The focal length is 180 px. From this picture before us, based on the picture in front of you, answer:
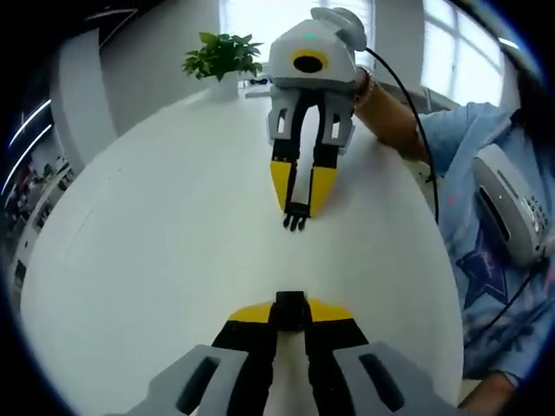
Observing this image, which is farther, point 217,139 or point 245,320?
point 217,139

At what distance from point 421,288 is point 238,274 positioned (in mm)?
149

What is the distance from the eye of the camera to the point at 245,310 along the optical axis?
3.55 inches

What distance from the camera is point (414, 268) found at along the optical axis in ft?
0.411

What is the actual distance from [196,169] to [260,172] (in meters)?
0.101

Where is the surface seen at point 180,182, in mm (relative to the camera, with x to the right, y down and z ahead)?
(-143, -49, 219)

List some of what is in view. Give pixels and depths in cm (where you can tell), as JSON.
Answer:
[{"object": "potted green plant", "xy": [223, 56]}, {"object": "white table", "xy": [156, 243], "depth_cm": 15.2}, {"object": "buckle", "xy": [290, 309], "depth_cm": 10.5}, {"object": "black cable", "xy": [413, 108]}, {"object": "blue shirt", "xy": [494, 251]}]

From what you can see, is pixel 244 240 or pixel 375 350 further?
pixel 244 240

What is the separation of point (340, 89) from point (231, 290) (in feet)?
0.596

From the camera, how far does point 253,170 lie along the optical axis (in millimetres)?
225

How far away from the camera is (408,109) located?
0.233m

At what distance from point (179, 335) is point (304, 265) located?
0.364 feet

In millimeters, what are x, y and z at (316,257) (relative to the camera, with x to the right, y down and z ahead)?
(24, 31, 140)

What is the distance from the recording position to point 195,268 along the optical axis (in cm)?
13.5

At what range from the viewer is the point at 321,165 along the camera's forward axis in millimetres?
145

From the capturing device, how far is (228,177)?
0.715 ft

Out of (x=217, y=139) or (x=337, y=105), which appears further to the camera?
(x=217, y=139)

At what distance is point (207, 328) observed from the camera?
10.3 centimetres
